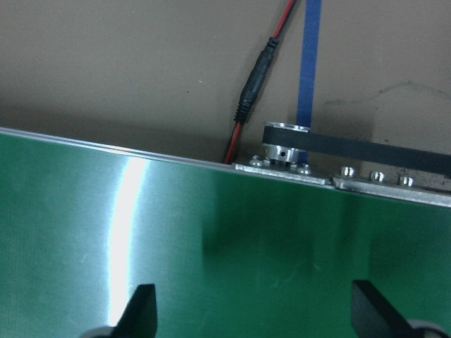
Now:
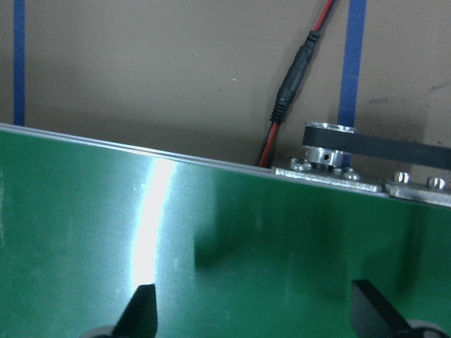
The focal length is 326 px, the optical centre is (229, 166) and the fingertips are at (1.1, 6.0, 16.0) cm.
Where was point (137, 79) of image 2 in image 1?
[106, 79]
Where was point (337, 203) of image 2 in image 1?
[292, 195]
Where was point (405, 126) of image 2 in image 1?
[356, 125]
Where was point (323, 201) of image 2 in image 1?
[280, 193]
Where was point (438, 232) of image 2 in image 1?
[377, 219]
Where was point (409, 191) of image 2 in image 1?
[352, 184]
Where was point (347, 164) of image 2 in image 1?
[304, 160]
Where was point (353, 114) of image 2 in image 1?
[310, 114]
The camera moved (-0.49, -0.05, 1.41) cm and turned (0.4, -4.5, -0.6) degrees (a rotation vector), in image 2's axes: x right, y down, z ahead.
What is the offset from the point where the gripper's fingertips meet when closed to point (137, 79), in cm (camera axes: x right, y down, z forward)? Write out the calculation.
In image 1: (106, 79)
Lens distortion: small
With the camera's turn undone = (106, 79) rotated by (-0.4, 4.5, 0.6) degrees = (136, 83)
Disparity in y = 83 - 79 = 4 px, too small to triangulate
Depth ≈ 23.4 cm
Right of the camera = (x - centre x) * depth / focal length = (137 - 229) * 23.4 / 326 = -6.6 cm
Down from the camera = (y - centre y) * depth / focal length = (79 - 166) * 23.4 / 326 = -6.2 cm
Offset = (right, down, depth) - fingertips = (-6.6, -6.2, 23.4) - (1.1, 6.0, 16.0) = (-7.7, -12.2, 7.4) cm
Would closing now pinch that exact spot? no
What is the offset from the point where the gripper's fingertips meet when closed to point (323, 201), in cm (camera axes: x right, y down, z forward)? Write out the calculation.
In image 1: (280, 193)
Lens distortion: small
With the camera's turn undone = (280, 193) rotated by (-0.4, 4.5, 0.6) degrees = (306, 196)
Disparity in x = 306 - 323 = -17 px
Pixels from centre = 306 - 229 = 77 px
Depth = (focal length * move right - pixels from centre * move ahead) / disparity = (326 * (-0.49) - 77 * 1.41) / (-17) = (-159.74 - 108.57) / (-17) = -268.31 / (-17) = 15.8 cm
Right of the camera = (x - centre x) * depth / focal length = (323 - 229) * 15.8 / 326 = 4.6 cm
Down from the camera = (y - centre y) * depth / focal length = (201 - 166) * 15.8 / 326 = 1.7 cm
Offset = (right, down, depth) - fingertips = (4.6, 1.7, 15.8) - (1.1, 6.0, 16.0) = (3.5, -4.3, -0.2) cm
Would closing now pinch that exact spot? no
